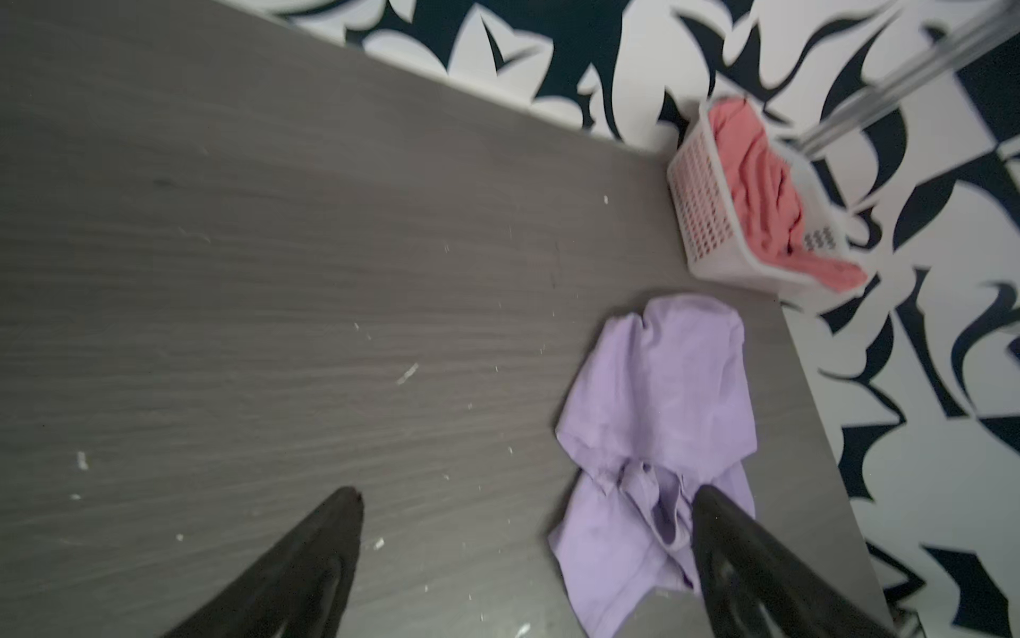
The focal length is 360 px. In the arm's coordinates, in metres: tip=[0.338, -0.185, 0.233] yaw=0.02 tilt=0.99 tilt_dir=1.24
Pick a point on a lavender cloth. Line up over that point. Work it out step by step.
Lavender cloth: at (656, 421)
Going straight down, the gripper lands at: (383, 495)
Gap right in the image ≈ 0.264 m
Gap up in the image ≈ 0.062 m
Image right, in the arm's axes = (cos(yaw), sin(yaw)) = (cos(0.02), sin(0.02)) = (1.000, 0.020)
Image up, in the arm's axes = (-sin(yaw), cos(yaw)) = (-0.020, 1.000)
Move = gap right × image right + gap up × image up = 0.264 × (1.000, 0.020) + 0.062 × (-0.020, 1.000) = (0.263, 0.067) m
Target = tip + move = (0.338, -0.185) + (0.263, 0.067) = (0.601, -0.118) m
Distance to move = √(0.263² + 0.067²) = 0.271 m
Already lined up (within 0.02 m)? 0.271 ≥ 0.02, so no
